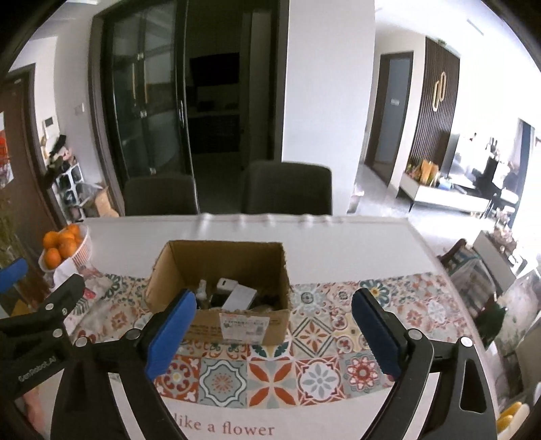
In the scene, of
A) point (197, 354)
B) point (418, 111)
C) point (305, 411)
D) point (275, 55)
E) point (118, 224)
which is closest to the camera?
point (305, 411)

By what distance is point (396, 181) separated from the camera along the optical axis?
8.288 ft

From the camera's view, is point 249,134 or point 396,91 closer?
point 249,134

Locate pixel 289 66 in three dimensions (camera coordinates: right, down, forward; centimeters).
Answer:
(10.1, -106.2, 101.7)

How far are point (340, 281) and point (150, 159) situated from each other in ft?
5.72

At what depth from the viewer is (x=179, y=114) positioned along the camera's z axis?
125.6 cm

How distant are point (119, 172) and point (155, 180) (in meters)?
1.27

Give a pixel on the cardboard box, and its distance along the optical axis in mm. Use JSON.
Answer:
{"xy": [237, 327], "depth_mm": 316}

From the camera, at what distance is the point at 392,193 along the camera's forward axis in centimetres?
263.9

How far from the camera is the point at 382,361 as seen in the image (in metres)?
0.07

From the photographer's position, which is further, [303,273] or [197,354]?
[303,273]

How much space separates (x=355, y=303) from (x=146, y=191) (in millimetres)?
871

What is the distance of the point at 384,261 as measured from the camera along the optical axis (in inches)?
22.51

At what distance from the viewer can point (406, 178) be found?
2.21 meters

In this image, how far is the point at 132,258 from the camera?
21.33 inches

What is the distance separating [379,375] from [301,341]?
190 mm

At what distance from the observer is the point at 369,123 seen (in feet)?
9.93

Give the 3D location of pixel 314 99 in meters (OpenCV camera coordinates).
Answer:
(0.277, -0.893, 1.170)
